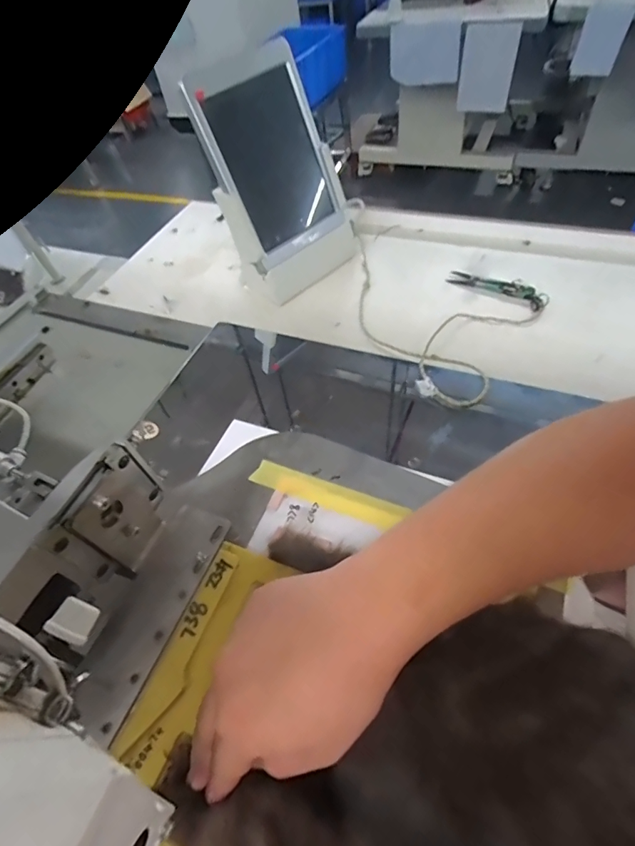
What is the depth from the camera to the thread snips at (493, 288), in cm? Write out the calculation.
Edge pixels: (451, 271), (547, 304)
Real size across the line of sight ≈ 12.9 cm
Size in the image = √((547 - 451)² + (304 - 271)²) = 102 px
Focal length ≈ 440 px
Distance = focal length · real size / size in the image = 440 · 12.9 / 102 = 55.6 cm
